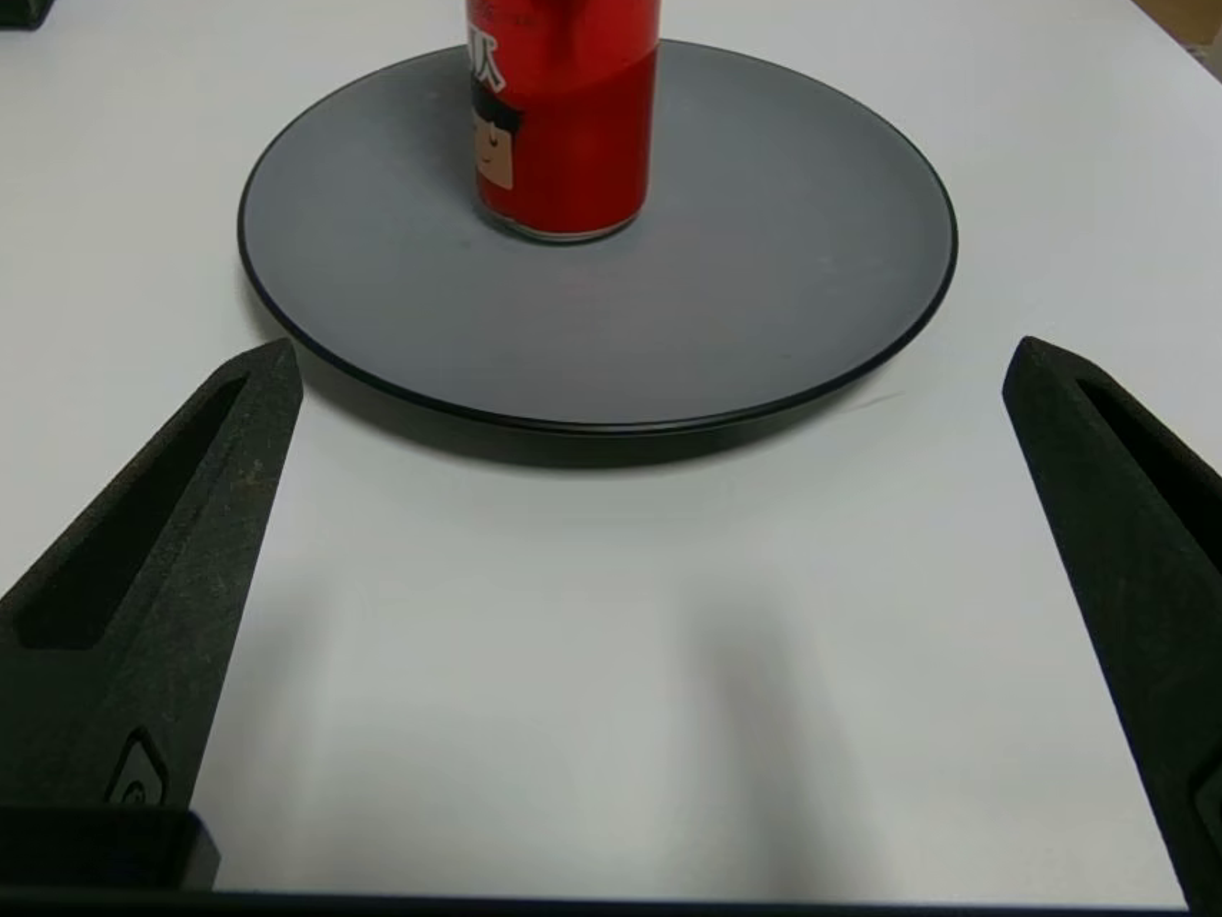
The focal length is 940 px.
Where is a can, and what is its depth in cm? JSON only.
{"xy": [563, 75], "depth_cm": 25.9}
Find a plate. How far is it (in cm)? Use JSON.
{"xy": [793, 273], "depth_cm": 28.9}
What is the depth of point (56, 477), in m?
0.236
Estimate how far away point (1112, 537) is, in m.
0.101
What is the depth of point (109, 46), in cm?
43.4
